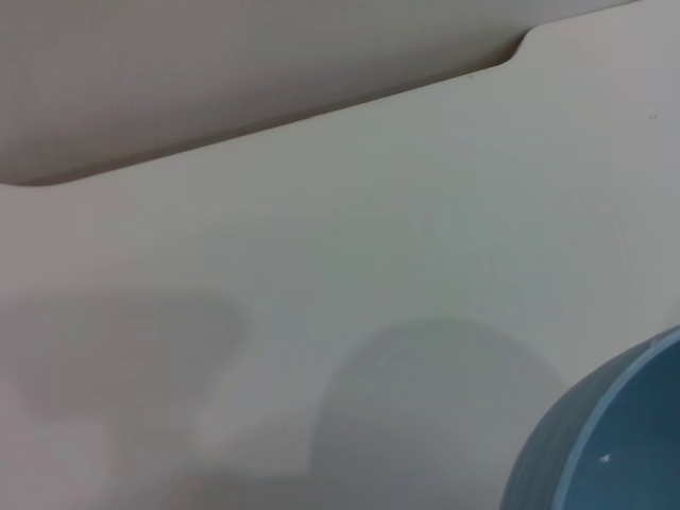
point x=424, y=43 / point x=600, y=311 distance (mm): 210
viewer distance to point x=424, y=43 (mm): 434
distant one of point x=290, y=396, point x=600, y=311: point x=600, y=311
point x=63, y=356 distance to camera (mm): 287
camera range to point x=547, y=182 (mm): 385
